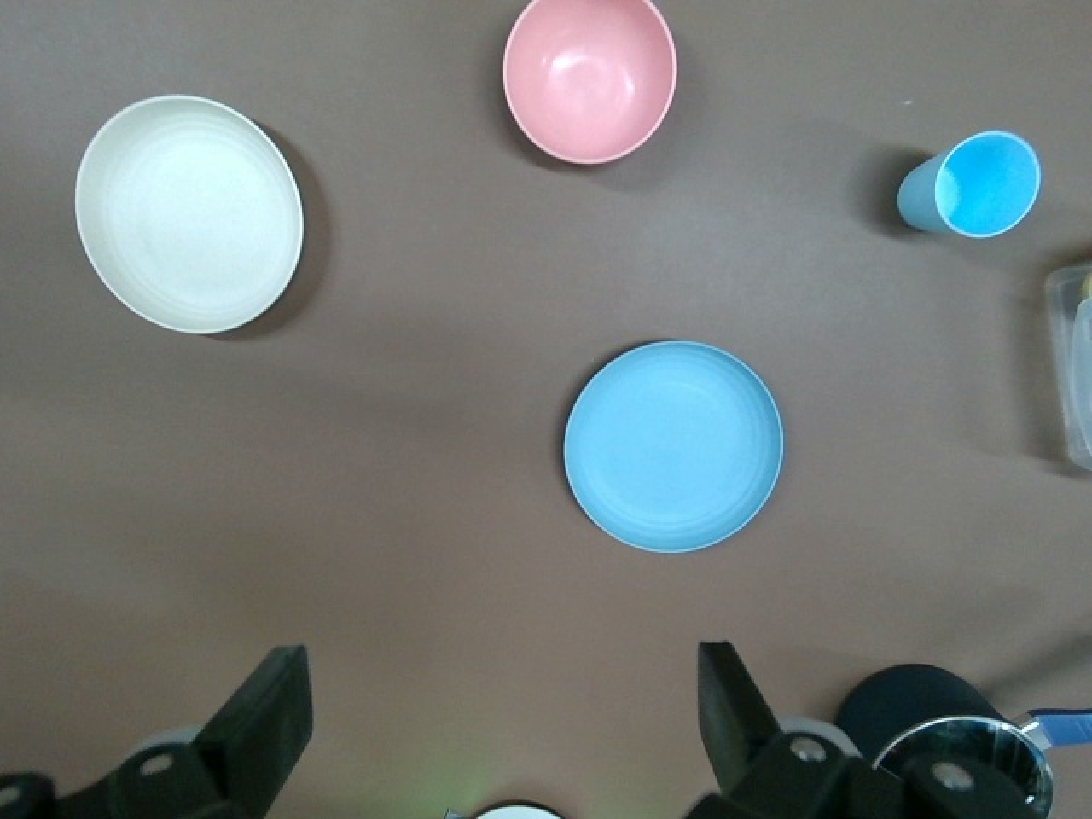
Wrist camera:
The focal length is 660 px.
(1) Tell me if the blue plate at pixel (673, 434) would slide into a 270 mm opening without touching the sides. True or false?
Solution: True
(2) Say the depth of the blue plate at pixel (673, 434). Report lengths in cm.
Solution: 62.1
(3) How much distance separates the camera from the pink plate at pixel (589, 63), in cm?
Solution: 54.1
